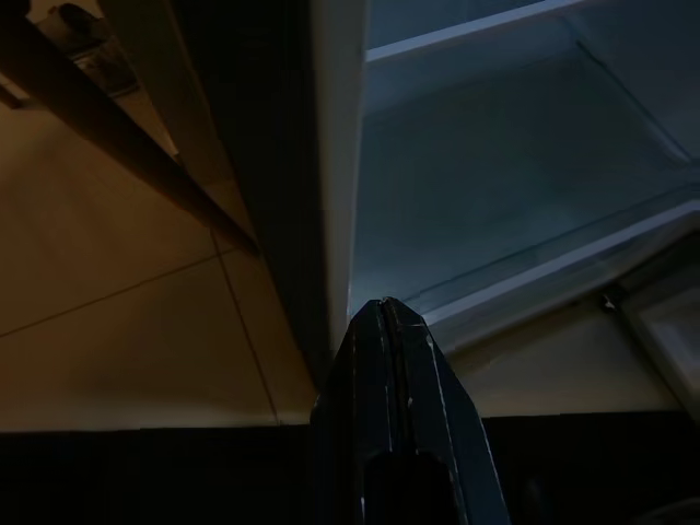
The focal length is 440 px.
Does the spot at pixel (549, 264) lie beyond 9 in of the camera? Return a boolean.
True
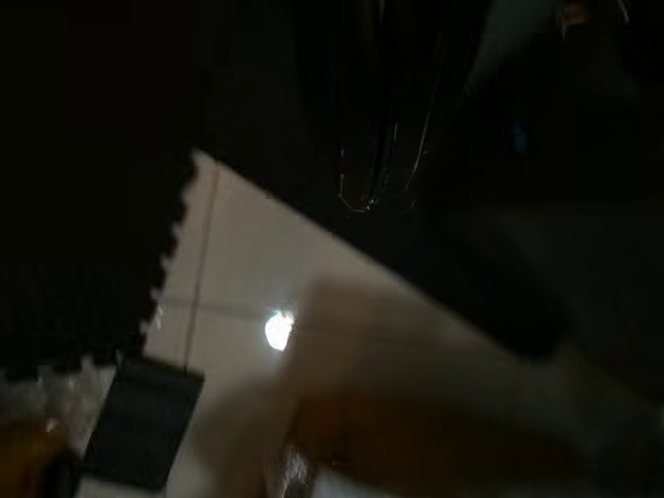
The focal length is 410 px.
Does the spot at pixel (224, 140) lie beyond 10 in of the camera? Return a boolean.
True
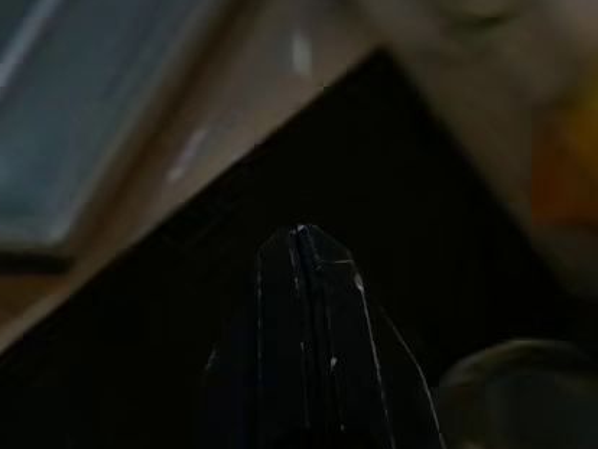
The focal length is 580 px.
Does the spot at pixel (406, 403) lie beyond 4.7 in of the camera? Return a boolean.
False
